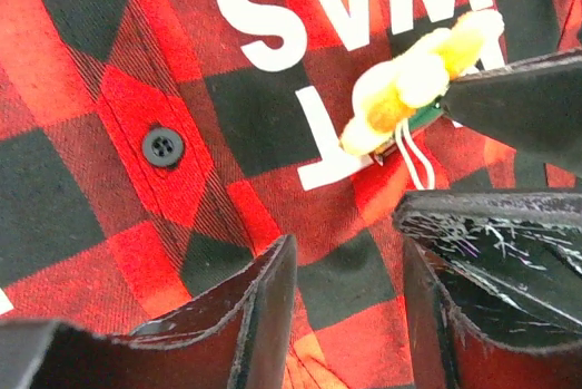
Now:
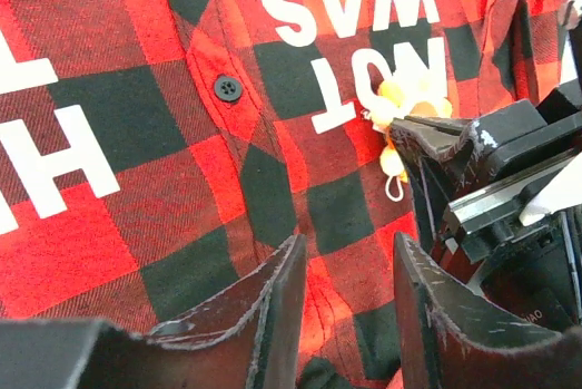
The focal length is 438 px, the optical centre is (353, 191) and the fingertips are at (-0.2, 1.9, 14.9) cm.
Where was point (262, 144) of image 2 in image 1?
[211, 227]
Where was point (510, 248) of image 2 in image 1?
out of view
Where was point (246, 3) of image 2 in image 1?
[192, 15]
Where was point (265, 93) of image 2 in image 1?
[224, 143]
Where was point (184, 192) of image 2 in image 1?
[98, 308]
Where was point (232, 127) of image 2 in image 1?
[169, 204]
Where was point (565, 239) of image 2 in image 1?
out of view
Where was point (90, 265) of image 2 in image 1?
out of view
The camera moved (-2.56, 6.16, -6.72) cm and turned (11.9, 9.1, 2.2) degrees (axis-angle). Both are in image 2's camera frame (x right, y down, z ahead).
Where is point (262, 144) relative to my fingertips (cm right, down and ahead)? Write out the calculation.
Match in image 1: (211, 227)
Lens distortion: small
Without the rotation = (211, 227) rotated by (-11.9, -9.1, -2.2) degrees = (124, 335)
Shift in y = 335 − 144 = 191 px
Pixels from centre = 335 − 191 = 144 px
Depth = (focal length × move down − pixels from centre × move ahead) ÷ shift = (438 × 6.16 − 144 × (-6.72)) ÷ 191 = (2698.08 − (-967.68)) ÷ 191 = 3665.76 ÷ 191 = 19.2 cm
Right of the camera = (x − centre x) × depth ÷ focal length = (262 − 353) × 19.2 ÷ 438 = -4.0 cm
Down from the camera = (y − centre y) × depth ÷ focal length = (144 − 191) × 19.2 ÷ 438 = -2.1 cm
From the fingertips = (right, down, depth) − fingertips = (-4.0, -2.1, 19.2) − (-0.2, 1.9, 14.9) = (-3.8, -4.0, 4.3) cm
Is that point where the fingertips would close? no
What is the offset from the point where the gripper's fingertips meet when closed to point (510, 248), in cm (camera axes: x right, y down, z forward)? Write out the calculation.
Match in image 1: out of view, so can't triangulate
Depth ≈ 13.3 cm
Right of the camera = (x − centre x) × depth ÷ focal length = (510 − 353) × 13.3 ÷ 438 = 4.8 cm
Down from the camera = (y − centre y) × depth ÷ focal length = (248 − 191) × 13.3 ÷ 438 = 1.7 cm
From the fingertips = (right, down, depth) − fingertips = (4.8, 1.7, 13.3) − (-0.2, 1.9, 14.9) = (5.0, -0.2, -1.6) cm
Is that point where the fingertips would close? maybe
